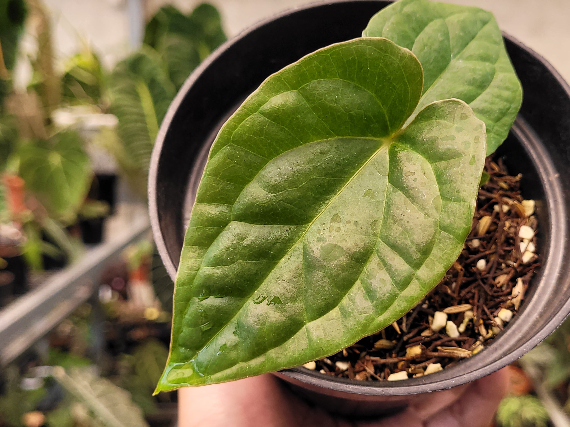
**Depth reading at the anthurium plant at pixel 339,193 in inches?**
Roughly 6.3 in

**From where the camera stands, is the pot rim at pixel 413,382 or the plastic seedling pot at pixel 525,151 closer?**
The pot rim

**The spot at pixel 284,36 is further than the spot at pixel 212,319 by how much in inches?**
Roughly 3.1 in

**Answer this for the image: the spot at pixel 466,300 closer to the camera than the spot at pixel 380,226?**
No

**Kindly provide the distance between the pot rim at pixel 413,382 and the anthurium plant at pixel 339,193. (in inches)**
Roughly 2.6 in

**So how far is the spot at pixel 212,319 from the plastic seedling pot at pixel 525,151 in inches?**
Roughly 5.5 in

